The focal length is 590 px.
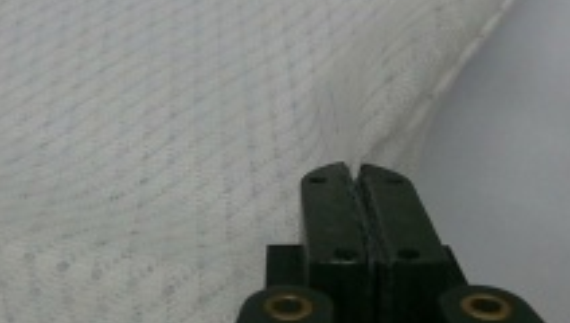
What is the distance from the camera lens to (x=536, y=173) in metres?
0.144

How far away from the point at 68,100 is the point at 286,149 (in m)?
0.060

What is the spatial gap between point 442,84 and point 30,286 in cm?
10.8

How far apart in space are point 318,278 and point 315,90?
84mm

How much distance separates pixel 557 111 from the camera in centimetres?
15.3

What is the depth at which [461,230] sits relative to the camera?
0.447 feet

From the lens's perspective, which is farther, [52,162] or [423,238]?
[52,162]

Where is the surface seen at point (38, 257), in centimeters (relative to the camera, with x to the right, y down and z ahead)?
(-4.6, 1.8, 11.0)

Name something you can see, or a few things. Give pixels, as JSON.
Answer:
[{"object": "mesh", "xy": [25, 165]}]

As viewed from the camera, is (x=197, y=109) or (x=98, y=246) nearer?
(x=98, y=246)

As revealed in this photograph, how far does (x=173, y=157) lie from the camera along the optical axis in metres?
0.137

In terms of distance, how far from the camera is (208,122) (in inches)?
5.73

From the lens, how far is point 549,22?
168 mm

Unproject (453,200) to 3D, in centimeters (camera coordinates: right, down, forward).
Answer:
(4.1, 1.0, 14.0)

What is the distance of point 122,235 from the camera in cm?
11.7

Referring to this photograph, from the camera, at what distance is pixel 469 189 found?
142mm

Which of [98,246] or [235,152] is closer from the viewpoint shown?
[98,246]

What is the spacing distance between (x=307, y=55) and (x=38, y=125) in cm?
7.2
